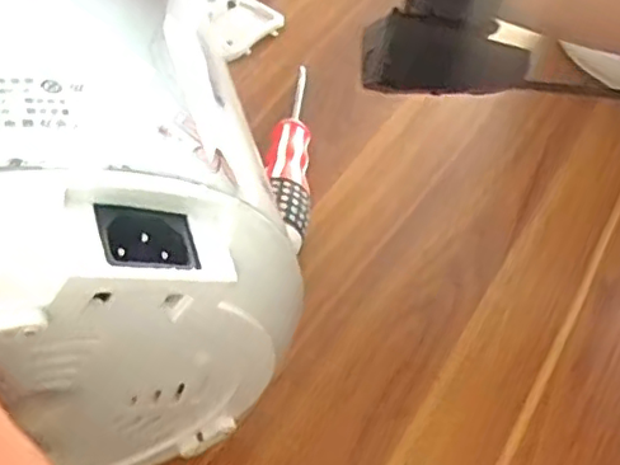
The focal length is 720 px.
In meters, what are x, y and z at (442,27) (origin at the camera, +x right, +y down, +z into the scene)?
(0.057, -0.087, 0.306)

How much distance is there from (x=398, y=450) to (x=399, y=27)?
203 millimetres

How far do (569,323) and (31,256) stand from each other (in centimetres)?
31.4

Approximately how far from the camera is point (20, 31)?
220 millimetres

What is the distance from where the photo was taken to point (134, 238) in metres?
0.206

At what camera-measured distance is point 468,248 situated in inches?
17.51

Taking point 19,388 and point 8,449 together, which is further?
point 19,388

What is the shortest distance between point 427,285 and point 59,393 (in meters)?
0.233

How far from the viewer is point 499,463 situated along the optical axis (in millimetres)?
358

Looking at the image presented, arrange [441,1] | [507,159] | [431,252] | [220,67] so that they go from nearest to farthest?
[441,1] < [220,67] < [431,252] < [507,159]

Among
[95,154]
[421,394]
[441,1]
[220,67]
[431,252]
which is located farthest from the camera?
[431,252]

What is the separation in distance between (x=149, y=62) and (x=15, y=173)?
7.3cm

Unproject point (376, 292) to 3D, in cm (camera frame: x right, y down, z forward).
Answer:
(3.9, 3.5, 41.5)

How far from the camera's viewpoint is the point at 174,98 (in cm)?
23.9

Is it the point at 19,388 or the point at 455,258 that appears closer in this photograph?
the point at 19,388

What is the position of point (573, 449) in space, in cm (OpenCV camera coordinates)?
(13.3, 10.9, 36.3)

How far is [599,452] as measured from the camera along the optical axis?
362 mm

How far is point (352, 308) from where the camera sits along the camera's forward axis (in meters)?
0.409

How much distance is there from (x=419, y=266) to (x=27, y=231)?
27.6cm

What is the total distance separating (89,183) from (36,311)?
0.122ft

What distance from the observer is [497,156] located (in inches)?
18.87

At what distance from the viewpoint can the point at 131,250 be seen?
20.5 centimetres

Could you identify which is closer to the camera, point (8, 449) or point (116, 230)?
point (8, 449)
